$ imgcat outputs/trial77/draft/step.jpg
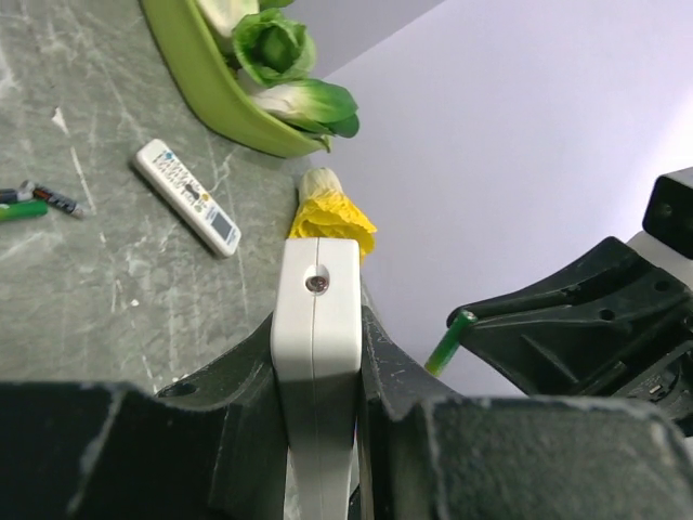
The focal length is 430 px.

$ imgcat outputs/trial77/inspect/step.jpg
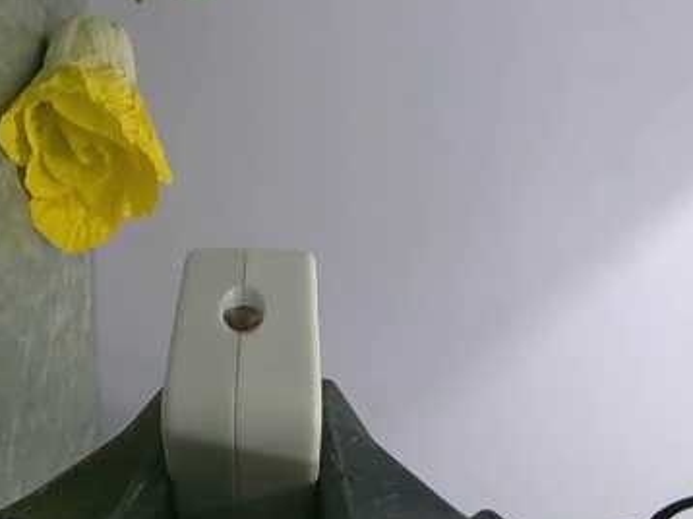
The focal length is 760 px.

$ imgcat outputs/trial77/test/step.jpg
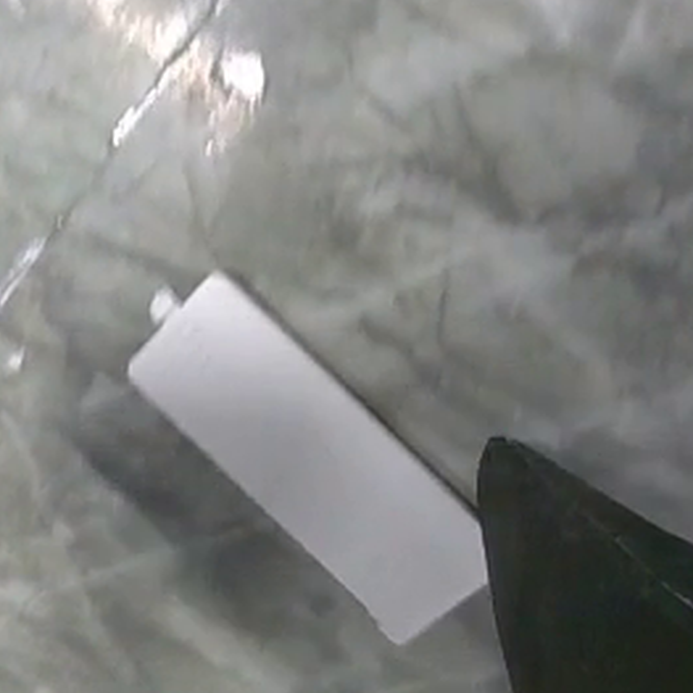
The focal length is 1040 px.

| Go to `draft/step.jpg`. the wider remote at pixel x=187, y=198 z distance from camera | 411 millimetres. |
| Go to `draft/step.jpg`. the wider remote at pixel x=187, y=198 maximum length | 130 millimetres. |
